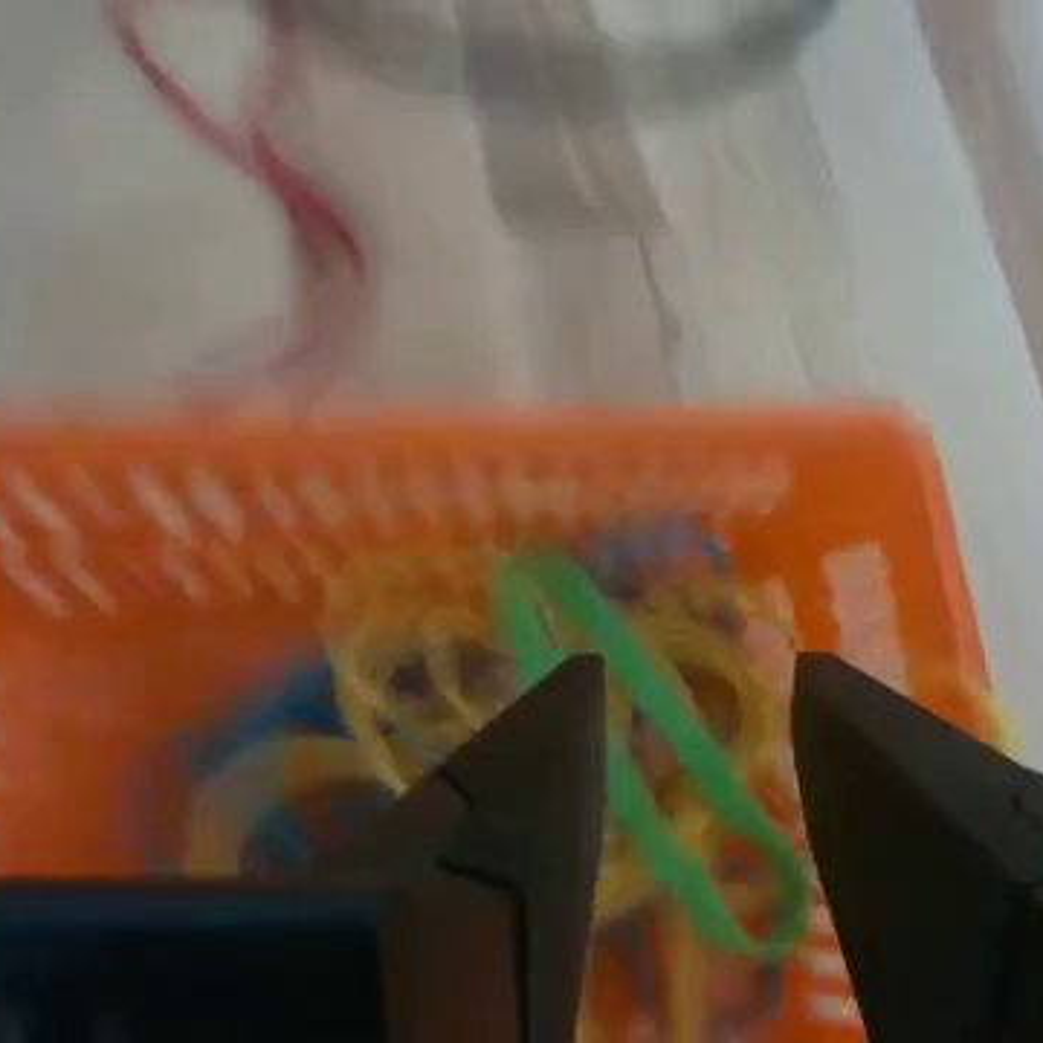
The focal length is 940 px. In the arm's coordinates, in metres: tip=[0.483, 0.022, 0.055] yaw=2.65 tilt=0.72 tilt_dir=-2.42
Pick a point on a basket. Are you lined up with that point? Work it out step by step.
Basket: pixel (13, 589)
Going straight down, the gripper lands at: (558, 740)
Gap right in the image ≈ -0.090 m
Gap up in the image ≈ 0.019 m
Image right, in the arm's axes = (cos(yaw), sin(yaw)) = (cos(2.65), sin(2.65)) = (-0.882, 0.472)
Image up, in the arm's axes = (-sin(yaw), cos(yaw)) = (-0.472, -0.882)
Move = gap right × image right + gap up × image up = -0.090 × (-0.882, 0.472) + 0.019 × (-0.472, -0.882) = (0.070, -0.059) m
Target = tip + move = (0.483, 0.022) + (0.070, -0.059) = (0.553, -0.037) m
Distance to move = √(0.070² + (-0.059)²) = 0.092 m
Lined up (within 0.02 m)? 0.092 ≥ 0.02, so no
